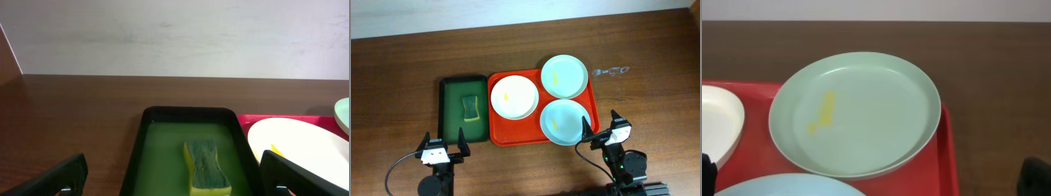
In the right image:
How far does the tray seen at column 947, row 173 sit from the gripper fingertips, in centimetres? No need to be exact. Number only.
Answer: 22
